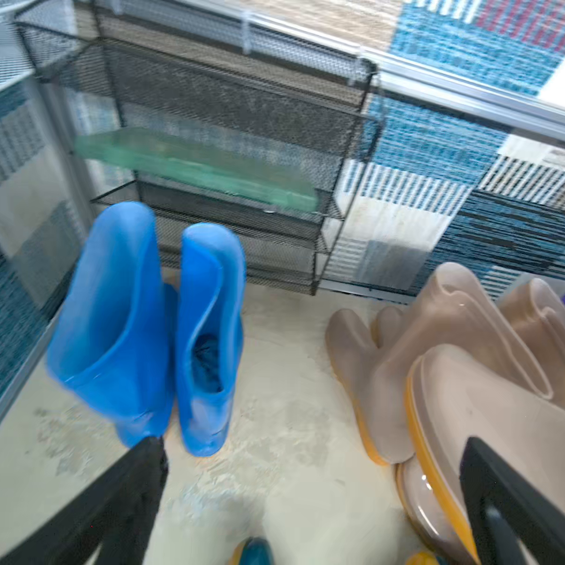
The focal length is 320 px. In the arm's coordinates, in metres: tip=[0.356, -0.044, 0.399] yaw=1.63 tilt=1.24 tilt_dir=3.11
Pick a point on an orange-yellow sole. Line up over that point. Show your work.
Orange-yellow sole: at (378, 460)
Going straight down, the gripper lands at: (238, 559)
Gap right in the picture ≈ 0.183 m
Gap up in the picture ≈ 0.104 m
Picture right, in the arm's axes = (cos(yaw), sin(yaw)) = (cos(1.63), sin(1.63)) = (-0.059, 0.998)
Picture up, in the arm's axes = (-sin(yaw), cos(yaw)) = (-0.998, -0.059)
Move = gap right * picture right + gap up * picture up = 0.183 * (-0.059, 0.998) + 0.104 * (-0.998, -0.059) = (-0.115, 0.176) m
Goal = tip + move = (0.356, -0.044) + (-0.115, 0.176) = (0.241, 0.132) m
Length of the move = sqrt((-0.115)^2 + 0.176^2) = 0.210 m
Already lined up (within 0.02 m)? 0.210 >= 0.02, so no
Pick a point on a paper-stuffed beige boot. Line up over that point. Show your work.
Paper-stuffed beige boot: at (454, 314)
Going straight down, the gripper lands at: (238, 559)
Gap right in the picture ≈ 0.185 m
Gap up in the picture ≈ 0.174 m
Picture right, in the arm's axes = (cos(yaw), sin(yaw)) = (cos(1.63), sin(1.63)) = (-0.059, 0.998)
Picture up, in the arm's axes = (-sin(yaw), cos(yaw)) = (-0.998, -0.059)
Move = gap right * picture right + gap up * picture up = 0.185 * (-0.059, 0.998) + 0.174 * (-0.998, -0.059) = (-0.185, 0.174) m
Goal = tip + move = (0.356, -0.044) + (-0.185, 0.174) = (0.171, 0.130) m
Length of the move = sqrt((-0.185)^2 + 0.174^2) = 0.254 m
Already lined up (within 0.02 m)? 0.254 >= 0.02, so no
